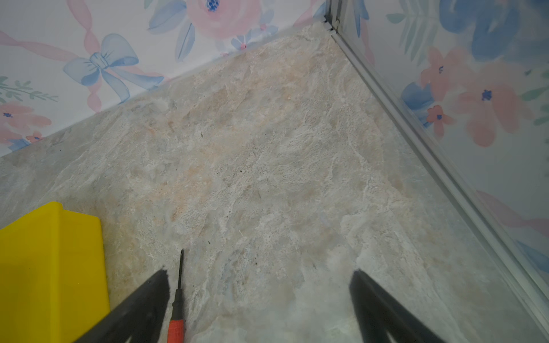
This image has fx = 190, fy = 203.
Should the camera pan left to bring the bin at [53, 267] to the centre of the shot?
Answer: yes
If the gripper slid straight sideways into the screwdriver at [177, 309], which side of the screwdriver at [177, 309], as the camera sees it, would take the hit, left or right?
Answer: right
